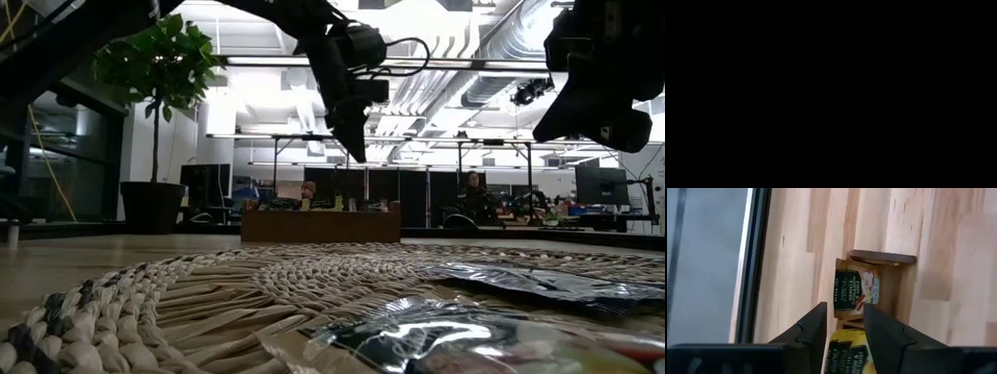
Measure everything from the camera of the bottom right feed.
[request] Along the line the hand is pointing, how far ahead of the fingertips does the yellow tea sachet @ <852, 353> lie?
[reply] 0.045 metres or so.
